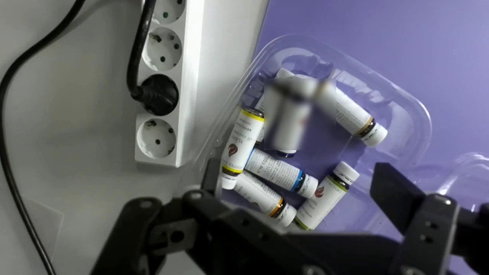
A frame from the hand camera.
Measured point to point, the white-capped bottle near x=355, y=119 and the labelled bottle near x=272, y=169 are 9 cm apart.
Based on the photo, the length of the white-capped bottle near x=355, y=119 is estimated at 8 cm.
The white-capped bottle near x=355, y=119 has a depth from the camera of 26 cm.
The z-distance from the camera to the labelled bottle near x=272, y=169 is 28 cm.
